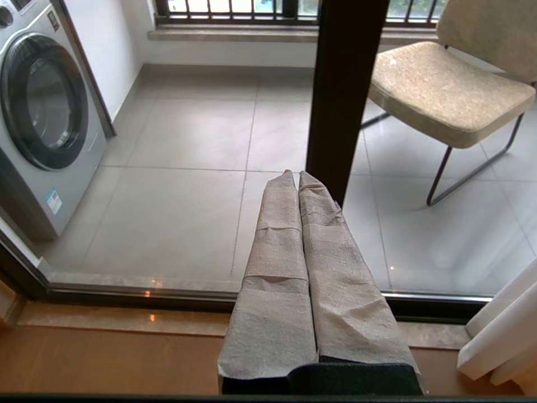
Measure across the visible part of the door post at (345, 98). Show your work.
Physical size ≈ 9.3 cm
Edges: (312, 92), (366, 103)
Apparent size = √((366 − 312)² + (103 − 92)²) = 55 px
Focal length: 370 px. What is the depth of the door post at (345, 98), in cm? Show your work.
Distance = focal length × physical size / apparent size = 370 × 9.3 / 55 = 62.6 cm
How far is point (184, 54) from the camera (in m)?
1.941
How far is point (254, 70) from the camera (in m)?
1.984
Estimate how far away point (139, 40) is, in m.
1.887
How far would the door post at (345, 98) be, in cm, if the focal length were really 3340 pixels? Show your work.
Distance = focal length × physical size / apparent size = 3340 × 9.3 / 55 = 564.8 cm
